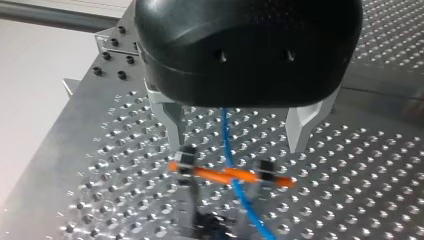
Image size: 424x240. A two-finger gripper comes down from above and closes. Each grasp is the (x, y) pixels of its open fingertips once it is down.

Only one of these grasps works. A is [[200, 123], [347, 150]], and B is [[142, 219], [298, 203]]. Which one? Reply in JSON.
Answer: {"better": "B", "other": "misses"}

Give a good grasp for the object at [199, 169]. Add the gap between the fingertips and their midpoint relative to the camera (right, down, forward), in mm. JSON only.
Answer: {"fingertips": [[135, 190], [312, 228]], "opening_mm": 68, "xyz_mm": [3, 30, 114]}

